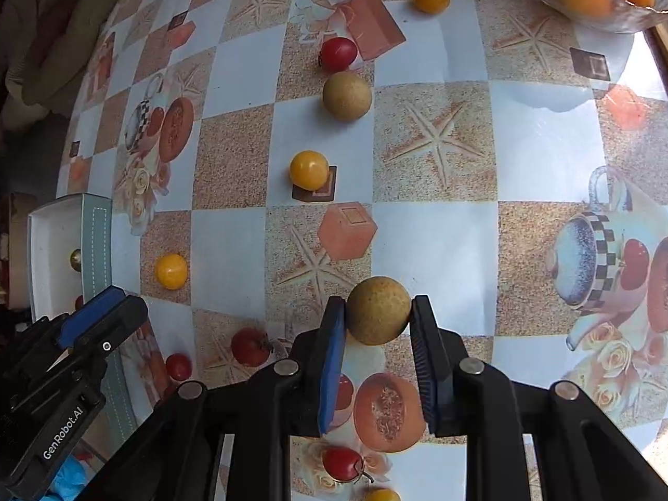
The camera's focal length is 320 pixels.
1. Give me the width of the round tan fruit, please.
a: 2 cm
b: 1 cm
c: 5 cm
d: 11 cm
a
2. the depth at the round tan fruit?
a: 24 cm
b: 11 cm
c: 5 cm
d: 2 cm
b
